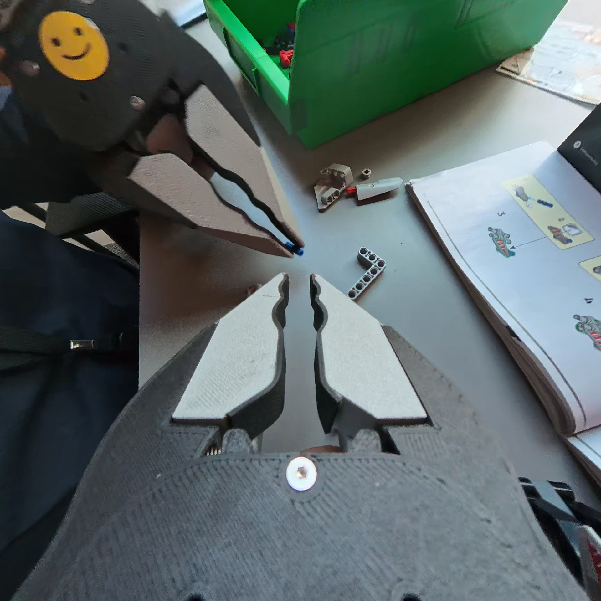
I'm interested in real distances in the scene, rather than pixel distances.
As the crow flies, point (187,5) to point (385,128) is 350 millimetres.
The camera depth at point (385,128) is 240 millimetres.
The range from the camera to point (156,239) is 221 millimetres.
